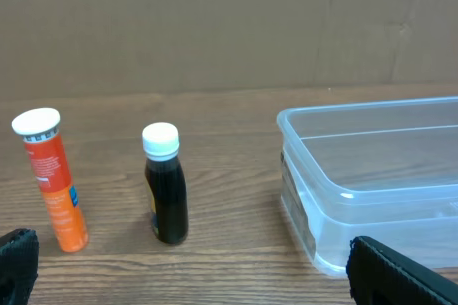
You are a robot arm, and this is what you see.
What lateral offset separates the container @ (x=396, y=166) from the gripper's fingertips? -> 234 mm to the right
hand lined up w/ the dark bottle @ (x=163, y=170) to within 50 mm? -> no
Side offset from my fingertips to the orange bottle @ (x=34, y=125)? -> 115 mm to the left
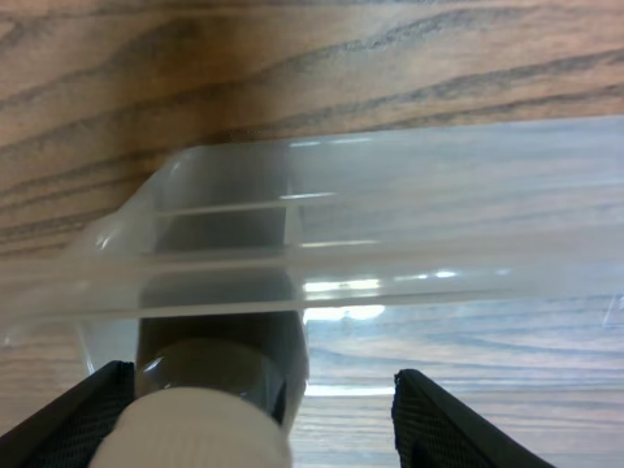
What lateral offset separates the container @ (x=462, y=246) from the gripper's fingertips? -> 74 mm to the right
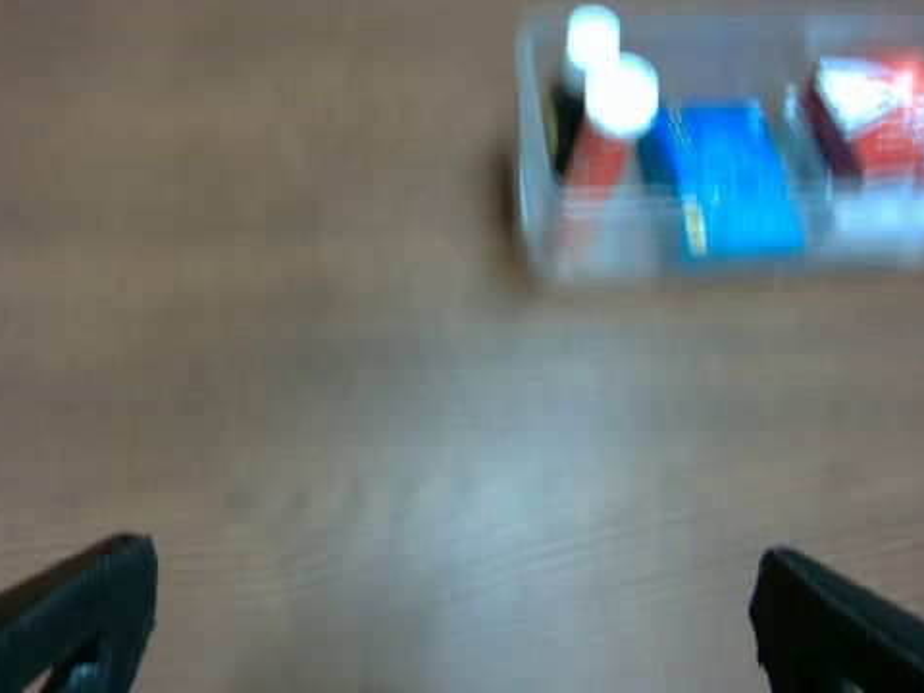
What lateral offset separates the red box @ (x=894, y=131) from the gripper's fingertips? -> 270 mm to the right
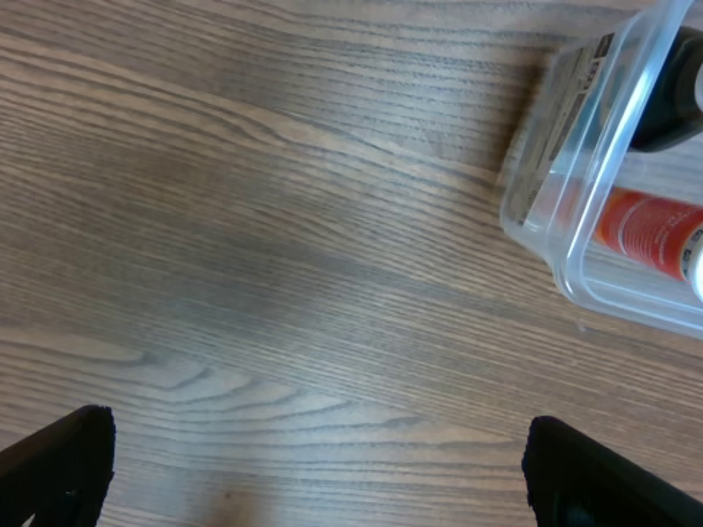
What lateral offset separates the container @ (x=571, y=160) from the gripper's fingertips? -> 108 mm to the right
